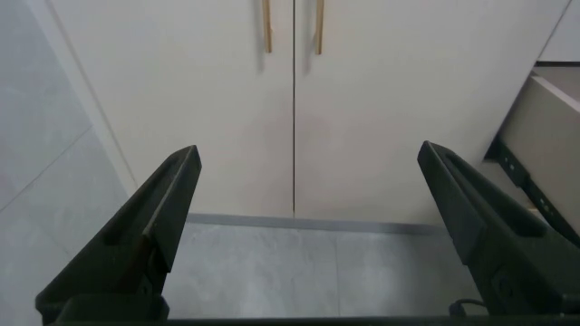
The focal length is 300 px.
Ranking the floor at (271, 281) and the closed cabinet doors at (287, 136) by depth, the farther comes out as the floor.
The camera is separated from the point at (41, 238) by 0.528 m.
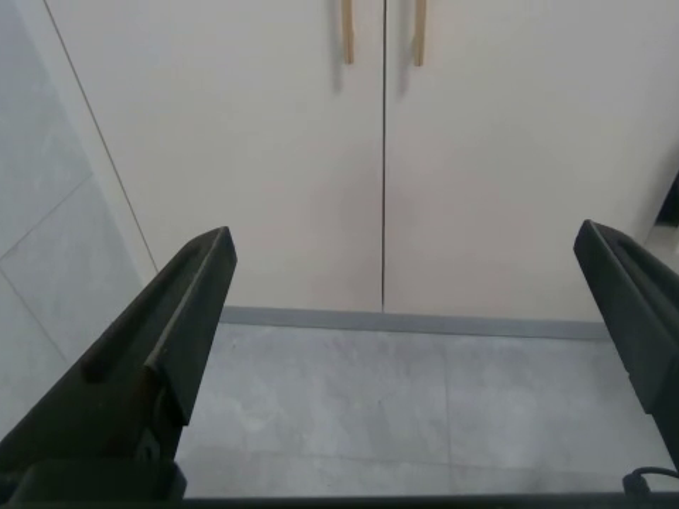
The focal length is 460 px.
Ranking the point at (302, 54) and the point at (64, 327) by depth, the farther comes out as the point at (64, 327).
The camera is separated from the cupboard doors at (382, 142) by 0.635 m.
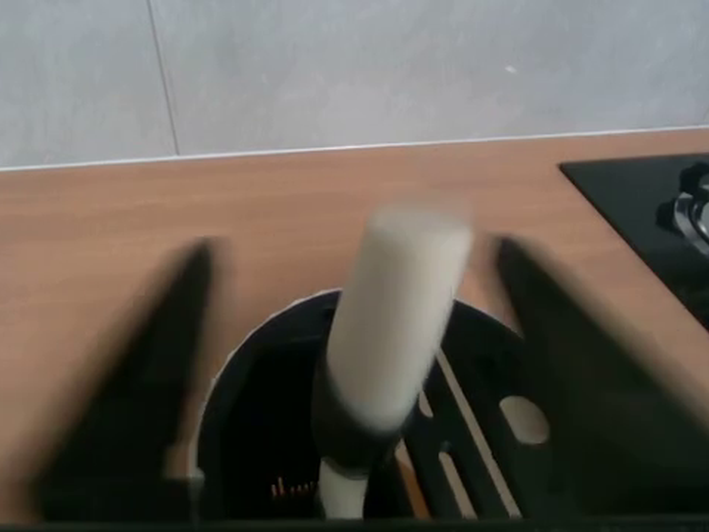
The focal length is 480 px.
Ranking the point at (650, 87) and the point at (9, 337) by depth, the farther comes out as the point at (650, 87).
The camera is separated from the point at (28, 113) by 0.544 m.
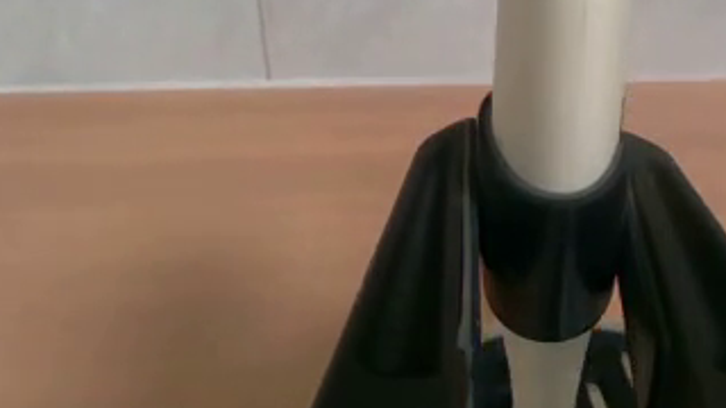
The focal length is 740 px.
Ranking the point at (339, 155) and the point at (121, 300) by depth, the farther comes out as the point at (339, 155).
The camera is separated from the point at (32, 3) by 0.647 m.
